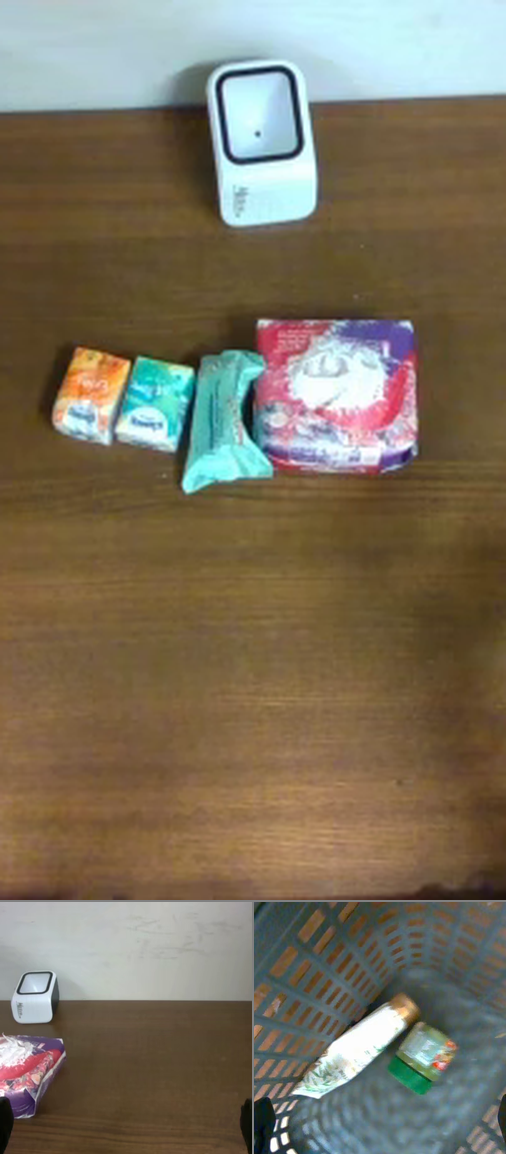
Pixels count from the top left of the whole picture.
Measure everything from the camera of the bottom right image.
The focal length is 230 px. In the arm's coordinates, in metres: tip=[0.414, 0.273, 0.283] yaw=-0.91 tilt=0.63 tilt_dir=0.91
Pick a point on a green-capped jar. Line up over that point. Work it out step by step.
Green-capped jar: pixel (422, 1056)
Where the gripper would land: (414, 1078)
Error right in the image ≈ 0.011 m
Error up in the image ≈ 0.028 m
Image right, in the arm's axes = (cos(yaw), sin(yaw)) = (cos(-0.91), sin(-0.91)) = (0.614, -0.790)
Image up, in the arm's axes = (-sin(yaw), cos(yaw)) = (0.790, 0.614)
Move = error right × image right + error up × image up = 0.011 × (0.614, -0.790) + 0.028 × (0.790, 0.614) = (0.029, 0.009) m
Goal = tip + move = (0.414, 0.273) + (0.029, 0.009) = (0.443, 0.282) m
Length of the move = √(0.029² + 0.009²) = 0.030 m
Lined up before moving (within 0.02 m)? 0.030 ≥ 0.02, so no
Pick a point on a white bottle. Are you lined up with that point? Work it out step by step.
White bottle: pixel (366, 1044)
Where the gripper would land: (414, 1078)
Error right in the image ≈ -0.069 m
Error up in the image ≈ 0.045 m
Image right, in the arm's axes = (cos(yaw), sin(yaw)) = (cos(-0.91), sin(-0.91)) = (0.614, -0.790)
Image up, in the arm's axes = (-sin(yaw), cos(yaw)) = (0.790, 0.614)
Move = error right × image right + error up × image up = -0.069 × (0.614, -0.790) + 0.045 × (0.790, 0.614) = (-0.007, 0.082) m
Goal = tip + move = (0.414, 0.273) + (-0.007, 0.082) = (0.407, 0.355) m
Length of the move = √((-0.007)² + 0.082²) = 0.082 m
Lined up (within 0.02 m)? 0.082 ≥ 0.02, so no
